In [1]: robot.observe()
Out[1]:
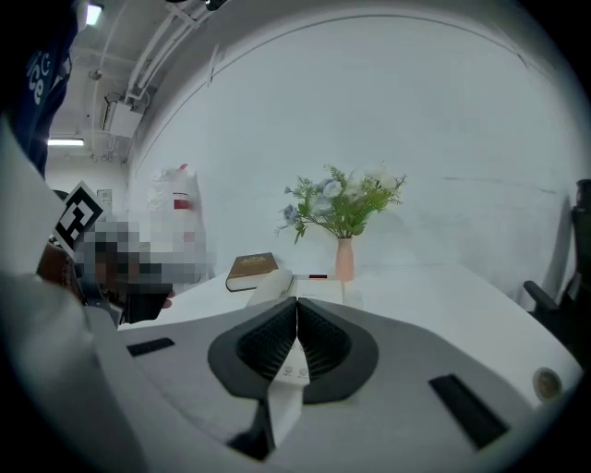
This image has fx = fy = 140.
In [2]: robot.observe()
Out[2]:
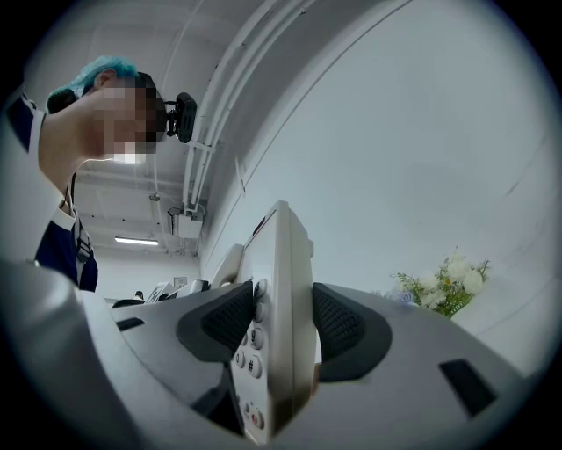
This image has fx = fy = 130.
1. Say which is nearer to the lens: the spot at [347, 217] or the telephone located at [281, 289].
the telephone located at [281, 289]
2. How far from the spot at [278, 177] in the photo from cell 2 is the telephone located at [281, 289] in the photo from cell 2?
about 86.9 cm
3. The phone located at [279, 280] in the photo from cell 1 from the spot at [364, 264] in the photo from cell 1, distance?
about 35.8 cm
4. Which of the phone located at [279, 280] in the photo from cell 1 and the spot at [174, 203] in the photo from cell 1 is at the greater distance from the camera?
the spot at [174, 203] in the photo from cell 1
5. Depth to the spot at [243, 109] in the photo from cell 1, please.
about 59.3 cm
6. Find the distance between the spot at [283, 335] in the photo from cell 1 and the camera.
about 8.3 cm
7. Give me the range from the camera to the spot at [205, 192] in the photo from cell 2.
about 285.4 cm
